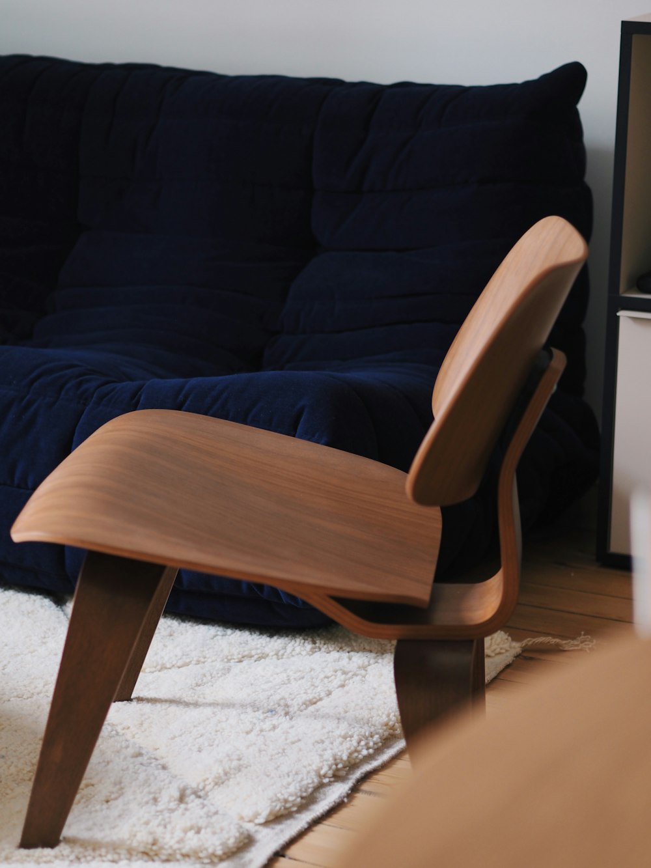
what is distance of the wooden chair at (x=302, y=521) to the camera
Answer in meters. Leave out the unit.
1.52

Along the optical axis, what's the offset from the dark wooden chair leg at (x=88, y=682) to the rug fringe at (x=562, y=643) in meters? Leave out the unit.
0.64

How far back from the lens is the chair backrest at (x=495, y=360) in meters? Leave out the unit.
1.33

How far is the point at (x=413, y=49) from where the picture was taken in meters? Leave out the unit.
2.92

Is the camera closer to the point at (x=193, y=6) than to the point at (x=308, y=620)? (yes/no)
no

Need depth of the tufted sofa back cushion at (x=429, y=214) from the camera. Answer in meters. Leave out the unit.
2.61

